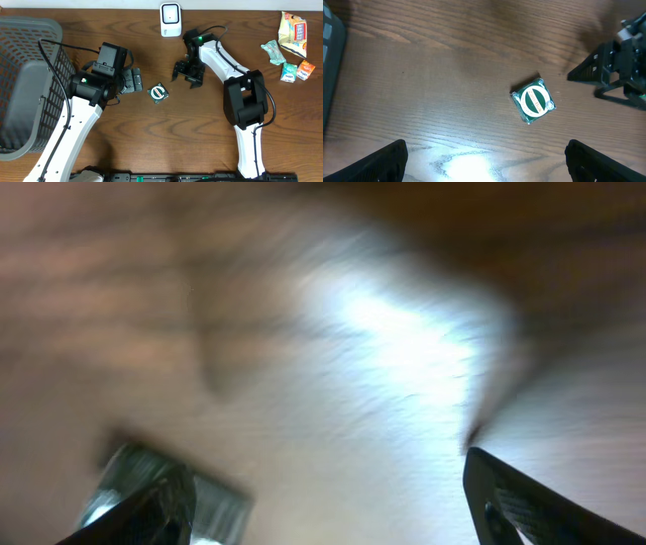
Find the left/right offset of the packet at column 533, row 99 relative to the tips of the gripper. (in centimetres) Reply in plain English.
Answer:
8.4 cm to the right to line up with the packet at column 533, row 99.
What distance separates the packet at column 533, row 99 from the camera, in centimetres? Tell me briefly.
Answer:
About 28.9 cm.
